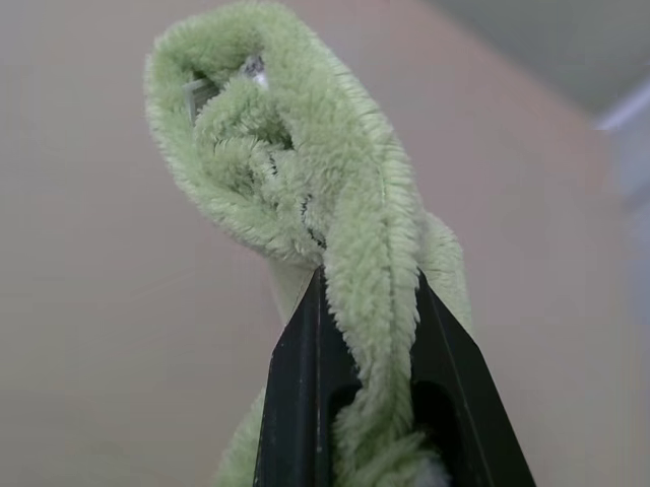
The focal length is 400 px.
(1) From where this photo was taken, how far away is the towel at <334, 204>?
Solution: 75 mm from the camera.
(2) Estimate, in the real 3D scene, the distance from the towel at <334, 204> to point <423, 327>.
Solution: Around 27 mm, point to point.
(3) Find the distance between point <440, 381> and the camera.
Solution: I'd say 60 mm.
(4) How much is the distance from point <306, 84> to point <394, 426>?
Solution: I'd say 65 mm.
